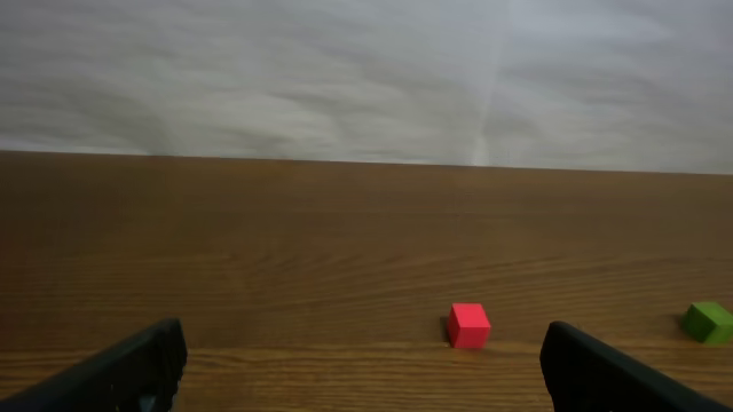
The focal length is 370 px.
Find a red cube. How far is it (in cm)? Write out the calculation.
Pixel: (469, 326)
Endpoints: (468, 303), (468, 348)
Apparent size = 348 − 303 = 45 px
Actual size ≈ 3.7 cm
Distance from the camera = focal length × actual size / apparent size = 370 × 3.7 / 45 = 30.4 cm
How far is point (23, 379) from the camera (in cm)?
26.5
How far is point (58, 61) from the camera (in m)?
0.53
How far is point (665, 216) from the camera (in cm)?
55.0
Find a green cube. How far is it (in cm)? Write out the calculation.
Pixel: (709, 323)
Endpoints: (706, 302), (706, 343)
Apparent size = 343 − 302 = 41 px
Actual size ≈ 3.7 cm
Distance from the camera = focal length × actual size / apparent size = 370 × 3.7 / 41 = 33.4 cm
